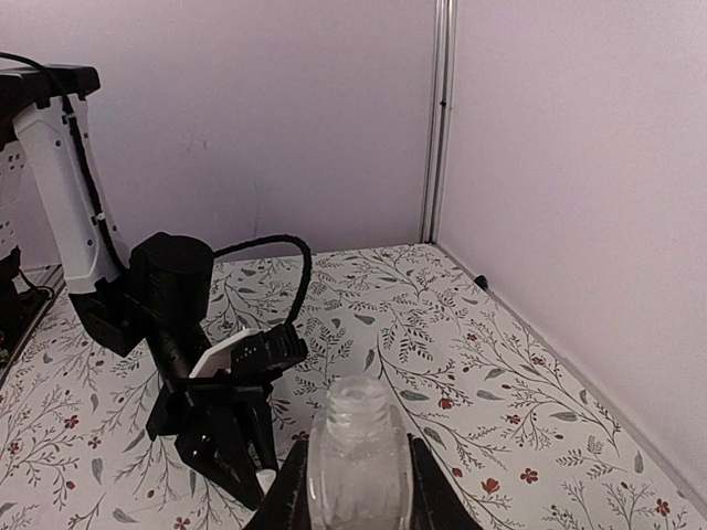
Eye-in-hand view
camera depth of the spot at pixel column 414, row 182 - 29 in
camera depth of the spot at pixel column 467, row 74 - 23 in
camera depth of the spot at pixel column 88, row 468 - 10 in
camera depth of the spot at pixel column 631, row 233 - 13 in
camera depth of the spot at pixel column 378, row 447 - 3 in
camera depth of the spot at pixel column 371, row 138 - 27 in
